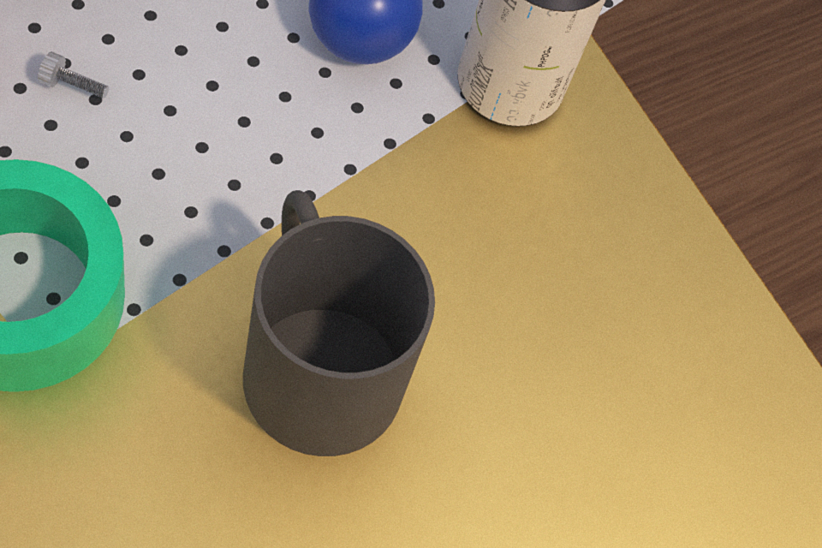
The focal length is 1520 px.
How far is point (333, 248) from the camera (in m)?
0.767
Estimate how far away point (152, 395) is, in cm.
79.7
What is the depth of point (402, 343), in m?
0.801
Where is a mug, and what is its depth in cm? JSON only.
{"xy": [334, 324], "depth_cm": 82.7}
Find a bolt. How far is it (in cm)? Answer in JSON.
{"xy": [58, 72], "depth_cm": 86.3}
